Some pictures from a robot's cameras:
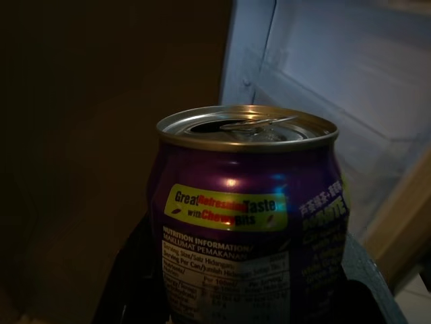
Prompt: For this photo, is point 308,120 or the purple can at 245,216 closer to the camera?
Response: The purple can at 245,216

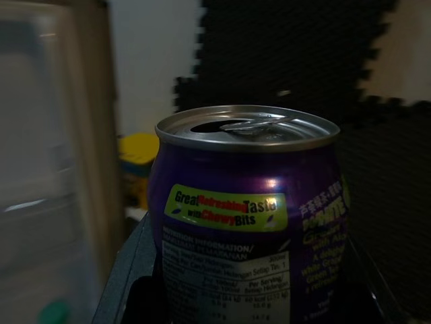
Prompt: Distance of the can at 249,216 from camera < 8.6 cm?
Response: Yes

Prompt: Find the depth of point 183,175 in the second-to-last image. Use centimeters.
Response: Approx. 6.0 cm

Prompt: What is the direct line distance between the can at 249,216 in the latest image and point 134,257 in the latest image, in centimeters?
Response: Approx. 3.4 cm

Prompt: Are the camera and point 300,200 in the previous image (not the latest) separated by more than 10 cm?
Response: No

